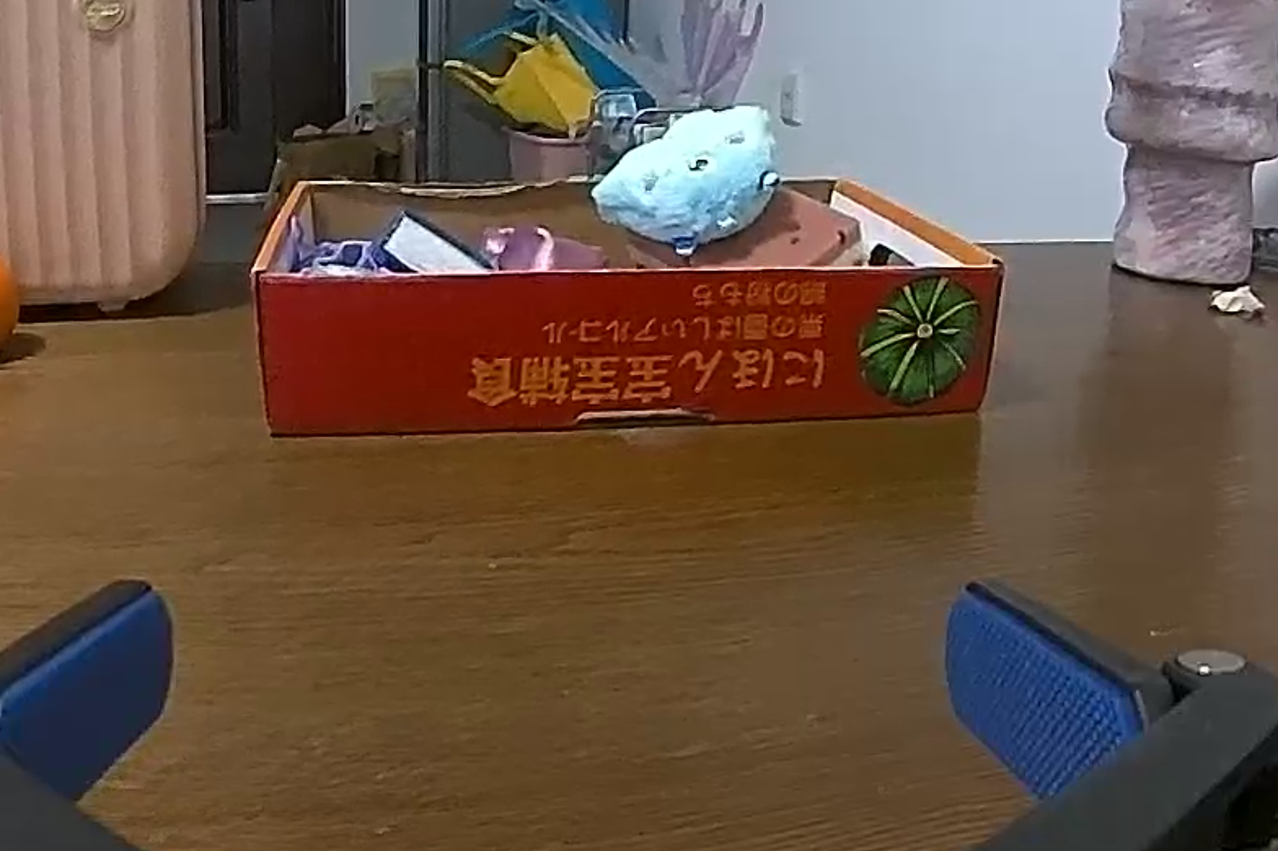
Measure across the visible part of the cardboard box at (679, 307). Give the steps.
Actual span: about 32.3 cm
Edges: (255, 309), (1000, 306)
Span in the image = sqrt((1000 - 255)^2 + (309 - 306)^2) = 745 px
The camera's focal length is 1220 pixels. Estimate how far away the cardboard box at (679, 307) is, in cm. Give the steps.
Distance from the camera = focal length * actual span / span in the image = 1220 * 32.3 / 745 = 52.9 cm
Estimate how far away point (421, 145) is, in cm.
354.1
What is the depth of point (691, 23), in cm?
270.8
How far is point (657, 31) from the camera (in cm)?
299.3
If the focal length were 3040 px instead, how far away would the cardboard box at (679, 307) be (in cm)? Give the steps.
Distance from the camera = focal length * actual span / span in the image = 3040 * 32.3 / 745 = 131.8 cm
